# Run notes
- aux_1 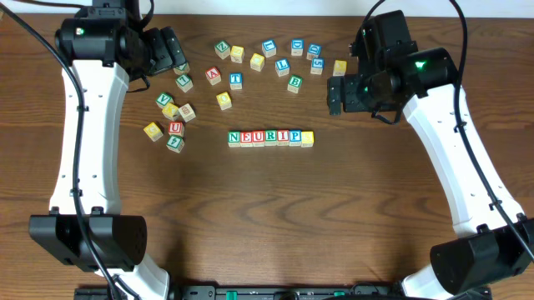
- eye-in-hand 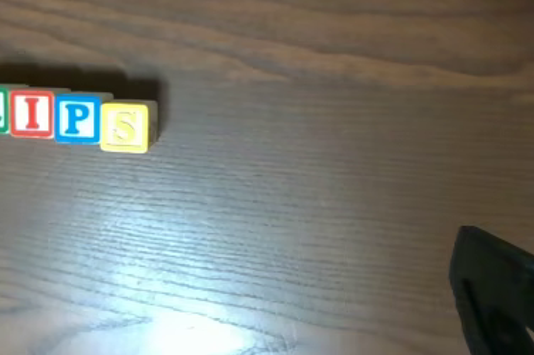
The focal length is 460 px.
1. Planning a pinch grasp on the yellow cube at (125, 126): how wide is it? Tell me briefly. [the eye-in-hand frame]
About 3.1cm across.
